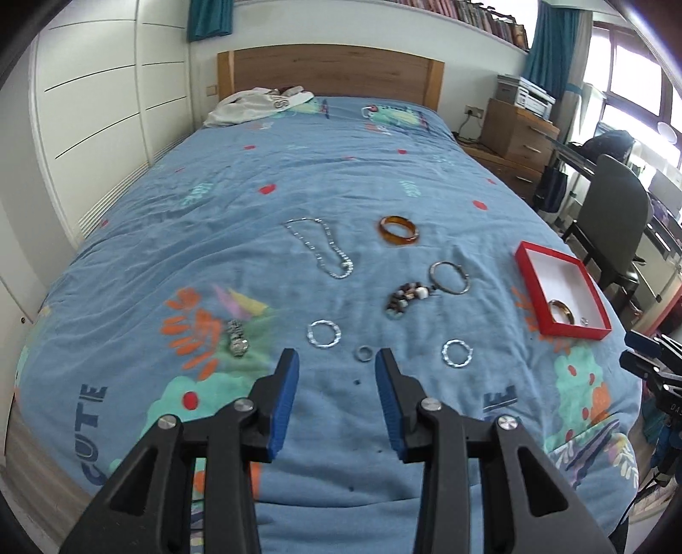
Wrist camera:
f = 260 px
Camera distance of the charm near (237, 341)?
approximately 30.7 centimeters
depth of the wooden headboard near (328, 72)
approximately 130.5 centimeters
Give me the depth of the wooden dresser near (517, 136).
approximately 127.9 centimeters
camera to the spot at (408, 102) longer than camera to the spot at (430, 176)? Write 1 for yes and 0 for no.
1
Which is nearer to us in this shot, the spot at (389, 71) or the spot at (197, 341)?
the spot at (197, 341)
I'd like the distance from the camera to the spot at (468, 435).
approximately 6.5 centimeters
